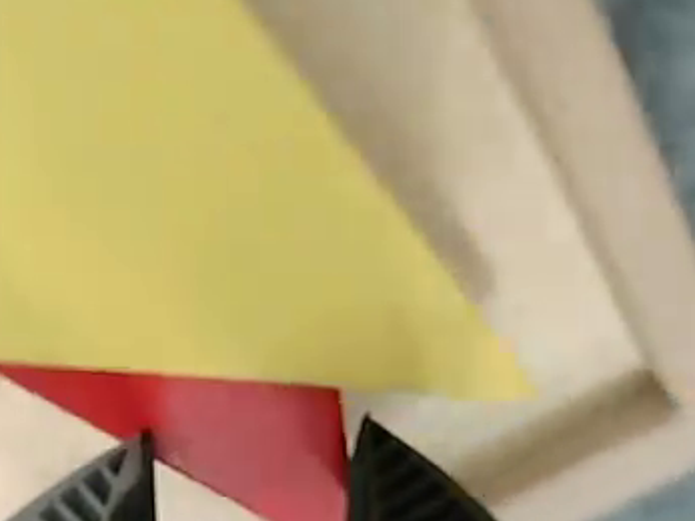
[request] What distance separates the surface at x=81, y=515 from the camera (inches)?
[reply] 4.1 in.
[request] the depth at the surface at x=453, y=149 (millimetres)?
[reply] 110 mm.
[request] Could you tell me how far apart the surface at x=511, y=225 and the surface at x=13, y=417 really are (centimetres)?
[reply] 7.2 cm.
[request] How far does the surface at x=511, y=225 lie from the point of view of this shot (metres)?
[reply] 0.115 m.
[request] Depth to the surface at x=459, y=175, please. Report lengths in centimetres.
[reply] 11.2 cm.
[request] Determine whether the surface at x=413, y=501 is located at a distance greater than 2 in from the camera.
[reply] Yes.
